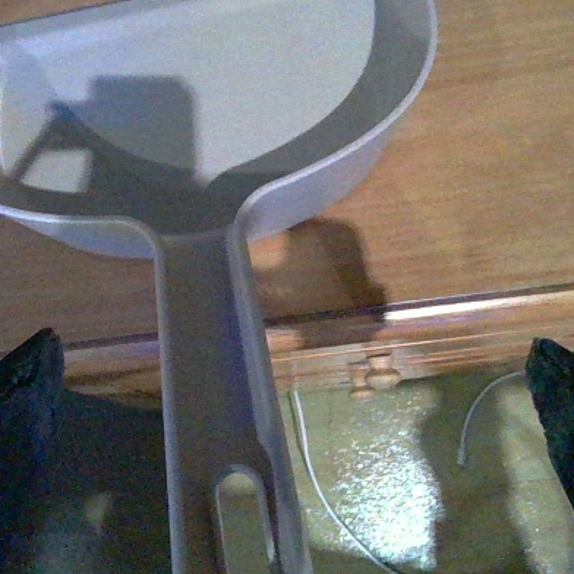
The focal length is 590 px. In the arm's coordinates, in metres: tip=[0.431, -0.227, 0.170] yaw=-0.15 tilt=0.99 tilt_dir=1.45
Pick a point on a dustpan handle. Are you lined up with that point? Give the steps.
Dustpan handle: at (215, 429)
Where the gripper would land if lowered straight down: (283, 410)
Gap right in the picture ≈ -0.019 m
Gap up in the picture ≈ -0.003 m
Picture right, in the arm's axes = (cos(yaw), sin(yaw)) = (cos(-0.15), sin(-0.15)) = (0.989, -0.149)
Picture up, in the arm's axes = (-sin(yaw), cos(yaw)) = (0.149, 0.989)
Move = gap right × picture right + gap up × picture up = -0.019 × (0.989, -0.149) + (-0.003) × (0.149, 0.989) = (-0.019, 0.000) m
New position = tip + move = (0.431, -0.227) + (-0.019, 0.000) = (0.412, -0.227) m
Length of the move = √((-0.019)² + 0.000²) = 0.019 m
Lined up (within 0.02 m)? 0.019 < 0.02, so yes
